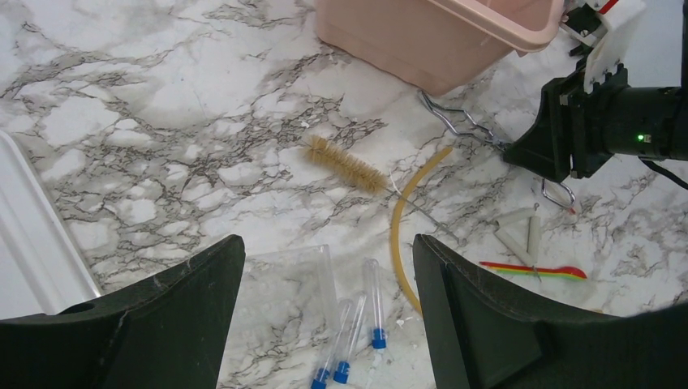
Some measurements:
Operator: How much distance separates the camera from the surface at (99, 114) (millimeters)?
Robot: around 311 millimeters
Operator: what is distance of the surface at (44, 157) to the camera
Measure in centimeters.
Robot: around 29.3 centimeters
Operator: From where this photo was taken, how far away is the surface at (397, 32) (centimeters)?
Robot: around 32.5 centimeters
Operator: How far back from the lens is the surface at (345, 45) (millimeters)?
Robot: around 380 millimeters
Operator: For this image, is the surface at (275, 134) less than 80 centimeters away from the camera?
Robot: yes
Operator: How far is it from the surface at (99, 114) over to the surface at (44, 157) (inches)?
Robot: around 2.2 inches
